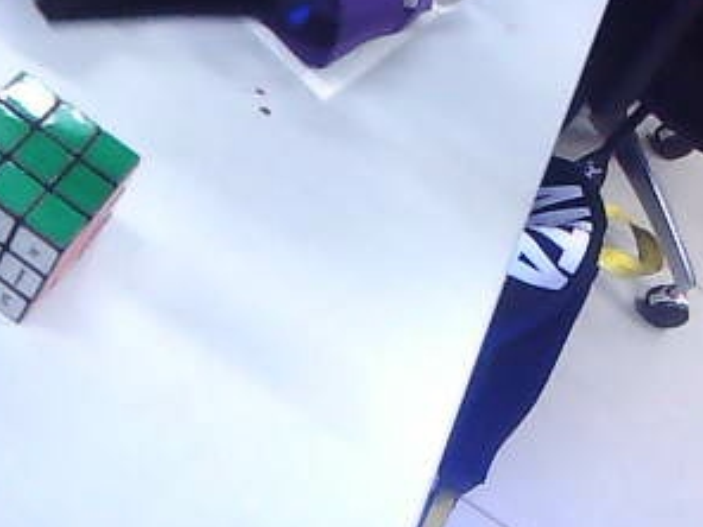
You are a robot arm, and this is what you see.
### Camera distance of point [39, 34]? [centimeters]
47.8 centimeters

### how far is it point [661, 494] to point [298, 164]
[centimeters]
119.6 centimeters

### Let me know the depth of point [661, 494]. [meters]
1.567 meters

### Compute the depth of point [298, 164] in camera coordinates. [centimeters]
51.9 centimeters

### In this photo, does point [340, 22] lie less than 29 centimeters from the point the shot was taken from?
No

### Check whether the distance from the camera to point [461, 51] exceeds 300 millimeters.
Yes

